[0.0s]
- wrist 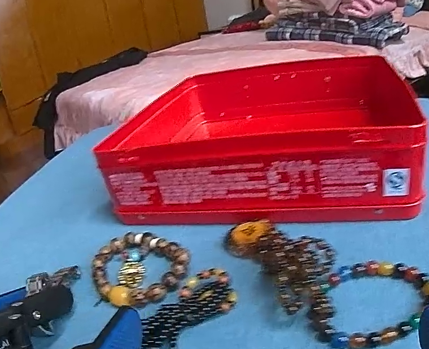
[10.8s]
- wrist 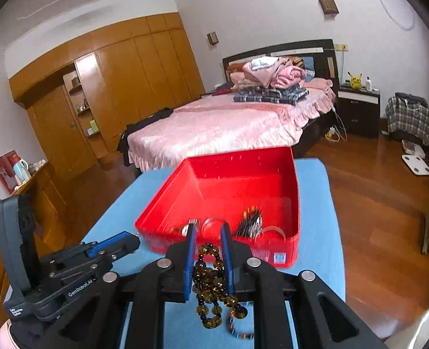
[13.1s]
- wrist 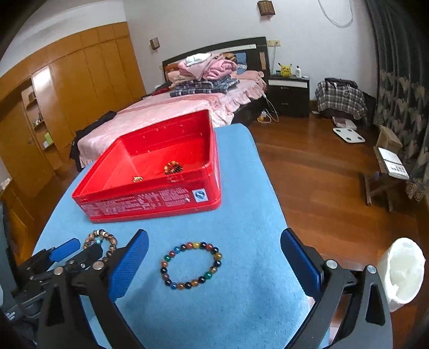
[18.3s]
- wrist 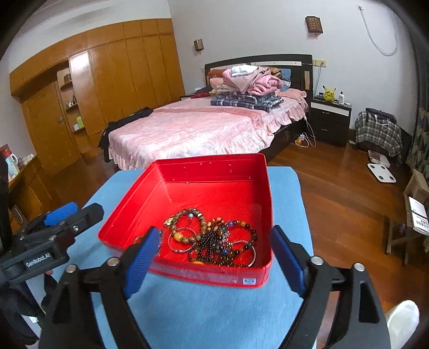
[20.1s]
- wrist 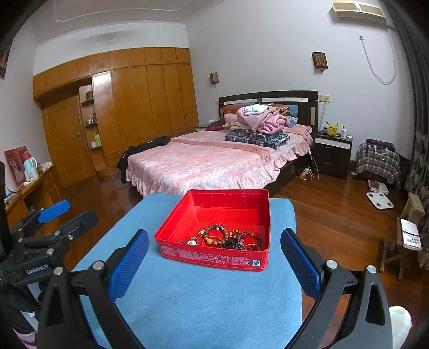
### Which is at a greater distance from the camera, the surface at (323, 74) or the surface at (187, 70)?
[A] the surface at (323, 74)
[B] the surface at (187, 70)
B

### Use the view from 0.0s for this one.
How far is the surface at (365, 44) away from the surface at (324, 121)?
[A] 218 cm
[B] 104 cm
B

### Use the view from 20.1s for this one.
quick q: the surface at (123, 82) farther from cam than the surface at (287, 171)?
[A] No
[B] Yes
B

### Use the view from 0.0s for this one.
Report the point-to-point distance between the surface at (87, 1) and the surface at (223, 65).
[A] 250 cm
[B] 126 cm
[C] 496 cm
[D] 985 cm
A

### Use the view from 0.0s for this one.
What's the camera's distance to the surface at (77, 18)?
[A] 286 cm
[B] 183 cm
A

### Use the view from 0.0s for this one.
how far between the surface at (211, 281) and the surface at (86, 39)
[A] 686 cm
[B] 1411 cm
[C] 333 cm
C

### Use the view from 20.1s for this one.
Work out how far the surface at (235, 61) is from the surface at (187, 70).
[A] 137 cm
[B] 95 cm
A

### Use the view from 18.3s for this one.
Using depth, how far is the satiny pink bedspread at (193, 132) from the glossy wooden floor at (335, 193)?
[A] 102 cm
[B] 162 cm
A

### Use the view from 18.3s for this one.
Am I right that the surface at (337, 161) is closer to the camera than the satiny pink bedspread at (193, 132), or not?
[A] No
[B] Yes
A

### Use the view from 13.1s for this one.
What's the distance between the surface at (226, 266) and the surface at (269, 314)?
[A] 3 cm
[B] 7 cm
B

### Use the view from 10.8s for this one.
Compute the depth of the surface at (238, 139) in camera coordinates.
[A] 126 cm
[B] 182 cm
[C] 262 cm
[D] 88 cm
D

